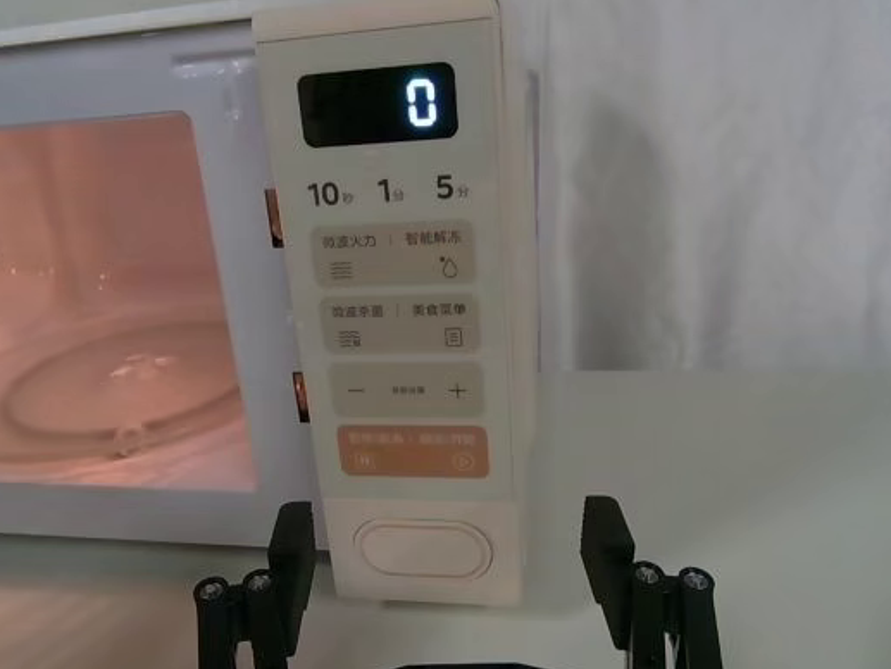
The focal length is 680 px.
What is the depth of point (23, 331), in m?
0.529
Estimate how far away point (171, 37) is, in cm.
22.6
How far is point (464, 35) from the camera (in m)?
0.209
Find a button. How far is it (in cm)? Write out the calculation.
Location: (421, 549)
Edge pixels: (359, 549), (492, 549)
Apparent size = 492 - 359 = 133 px
Physical size ≈ 5.5 cm
Distance = focal length · physical size / apparent size = 680 · 5.5 / 133 = 28.1 cm
